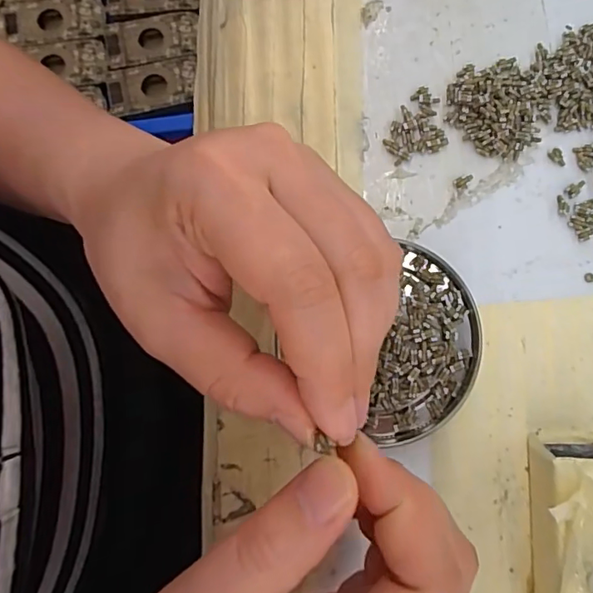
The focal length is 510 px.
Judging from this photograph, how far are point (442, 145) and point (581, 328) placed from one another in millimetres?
98

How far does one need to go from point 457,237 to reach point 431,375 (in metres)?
0.06

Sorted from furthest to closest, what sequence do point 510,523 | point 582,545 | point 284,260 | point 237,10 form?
point 237,10, point 510,523, point 582,545, point 284,260

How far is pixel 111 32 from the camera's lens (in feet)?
1.77

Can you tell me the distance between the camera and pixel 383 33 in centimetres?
21.9

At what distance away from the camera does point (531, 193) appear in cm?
20.4

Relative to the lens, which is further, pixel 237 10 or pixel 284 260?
pixel 237 10

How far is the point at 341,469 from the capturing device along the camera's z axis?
0.14 metres

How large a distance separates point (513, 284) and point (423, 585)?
12.1 centimetres

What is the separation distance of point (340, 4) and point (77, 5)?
437 mm

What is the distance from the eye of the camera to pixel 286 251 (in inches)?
4.95

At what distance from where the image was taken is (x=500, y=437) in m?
0.20

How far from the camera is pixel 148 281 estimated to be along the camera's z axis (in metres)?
0.16

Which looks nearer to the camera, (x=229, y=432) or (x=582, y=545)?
(x=582, y=545)

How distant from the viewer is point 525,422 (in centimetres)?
20.3

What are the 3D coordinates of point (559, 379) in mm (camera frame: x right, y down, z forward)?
(110, 34, 200)

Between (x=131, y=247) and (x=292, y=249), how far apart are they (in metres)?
0.06

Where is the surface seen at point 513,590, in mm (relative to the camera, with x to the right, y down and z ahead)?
(86, 111, 201)

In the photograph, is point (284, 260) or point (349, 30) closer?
point (284, 260)

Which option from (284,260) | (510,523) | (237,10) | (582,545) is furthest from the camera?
(237,10)

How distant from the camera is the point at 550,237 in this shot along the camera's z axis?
20.3cm

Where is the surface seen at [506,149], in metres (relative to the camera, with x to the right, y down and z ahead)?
(0.092, -0.064, 0.203)

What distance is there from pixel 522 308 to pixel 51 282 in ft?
0.86
